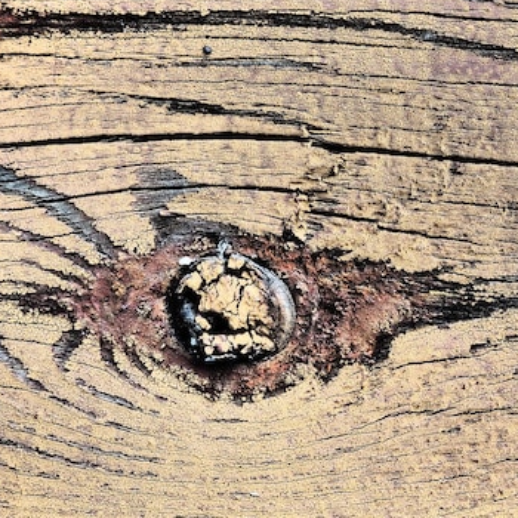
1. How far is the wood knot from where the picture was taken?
Somewhere near 229 mm.
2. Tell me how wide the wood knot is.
Roughly 23 mm.
